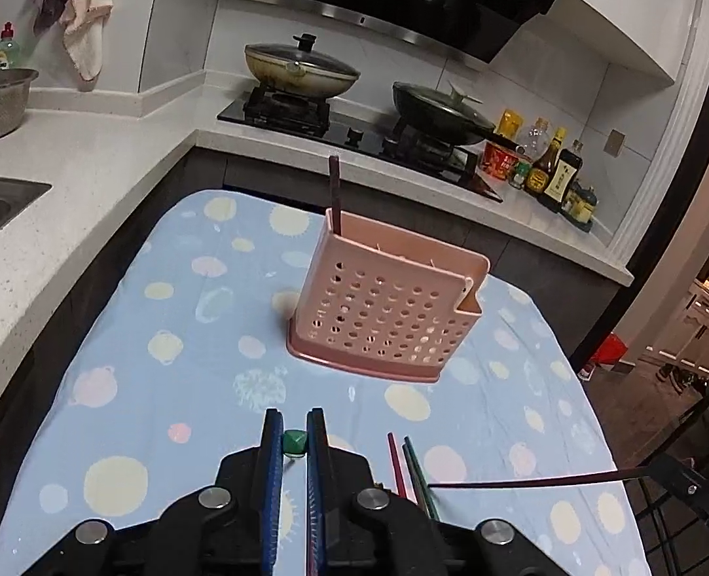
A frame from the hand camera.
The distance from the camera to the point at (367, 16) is 1.07 meters.
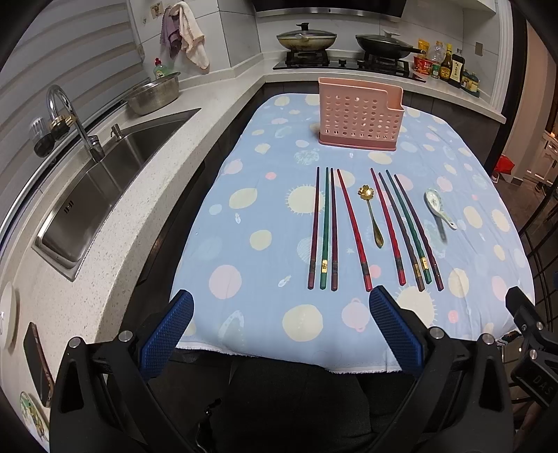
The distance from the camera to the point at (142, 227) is 0.27 meters.
